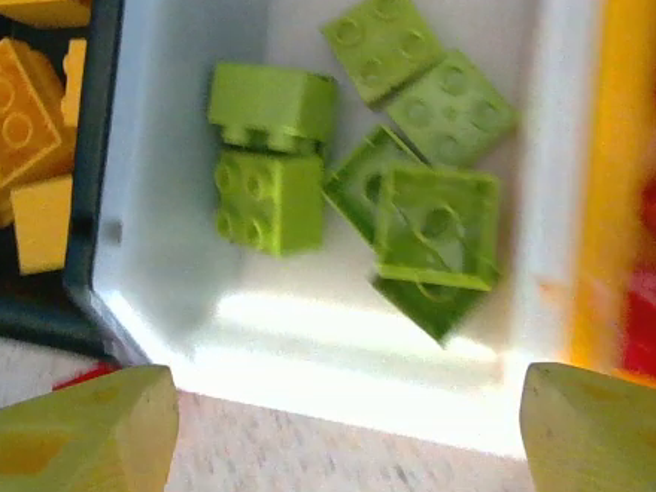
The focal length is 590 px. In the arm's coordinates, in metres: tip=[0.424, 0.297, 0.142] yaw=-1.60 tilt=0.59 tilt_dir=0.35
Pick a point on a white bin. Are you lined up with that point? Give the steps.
White bin: pixel (561, 112)
Spot straight below the gripper: (420, 309)
Offset right in the image ≈ 0.039 m
Offset up in the image ≈ 0.052 m
Image right, in the arm's axes = (cos(yaw), sin(yaw)) = (cos(-1.60), sin(-1.60)) = (-0.029, -1.000)
Image up, in the arm's axes = (-sin(yaw), cos(yaw)) = (1.000, -0.029)
Move = offset right * image right + offset up * image up = 0.039 * (-0.029, -1.000) + 0.052 * (1.000, -0.029) = (0.051, -0.041) m
Goal = tip + move = (0.424, 0.297) + (0.051, -0.041) = (0.475, 0.256) m
Distance to move = sqrt(0.051^2 + (-0.041)^2) = 0.065 m
Lined up (within 0.02 m)? 0.065 >= 0.02, so no
